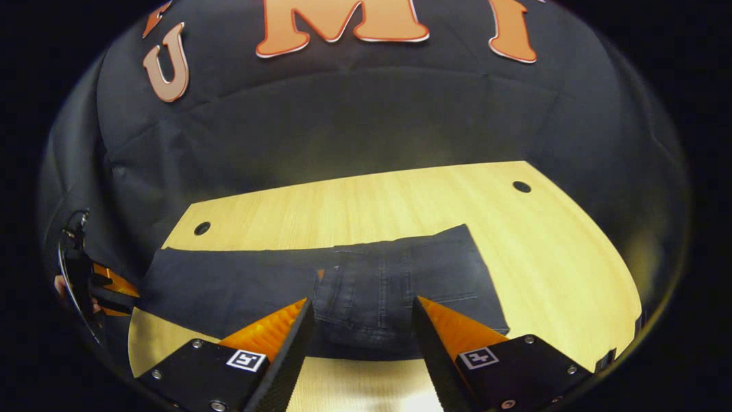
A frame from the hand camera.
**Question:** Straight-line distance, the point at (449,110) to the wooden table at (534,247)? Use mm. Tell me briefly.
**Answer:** About 380 millimetres apart.

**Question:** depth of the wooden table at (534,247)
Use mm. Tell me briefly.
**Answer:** 316 millimetres from the camera.

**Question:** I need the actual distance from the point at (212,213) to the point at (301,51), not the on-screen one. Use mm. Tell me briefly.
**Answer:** Estimated: 542 millimetres.

